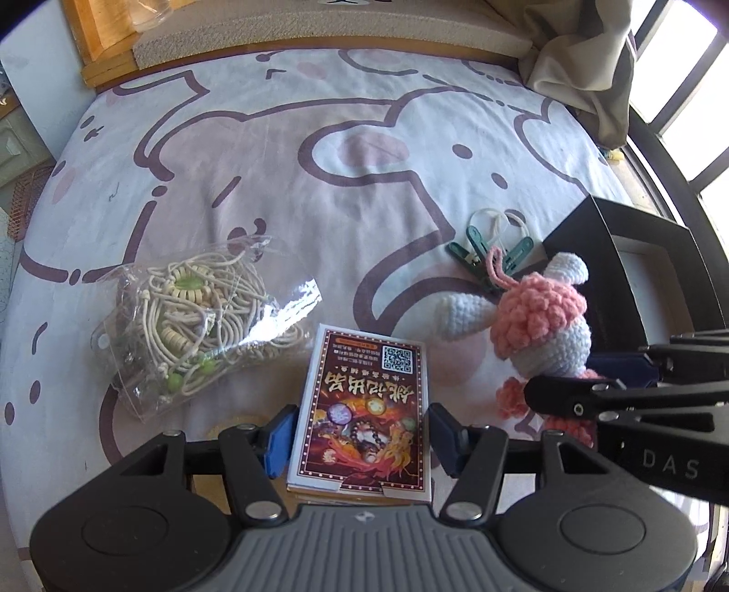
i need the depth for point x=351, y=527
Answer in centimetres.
Close to 5.6 cm.
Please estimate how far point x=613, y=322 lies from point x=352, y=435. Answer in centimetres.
roughly 18.7 cm
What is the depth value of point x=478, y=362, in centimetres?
Looks like 21.1 cm.
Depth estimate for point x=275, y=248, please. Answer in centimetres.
Roughly 21.8 cm.
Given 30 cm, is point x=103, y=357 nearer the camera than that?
Yes
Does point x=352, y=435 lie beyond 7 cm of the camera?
Yes
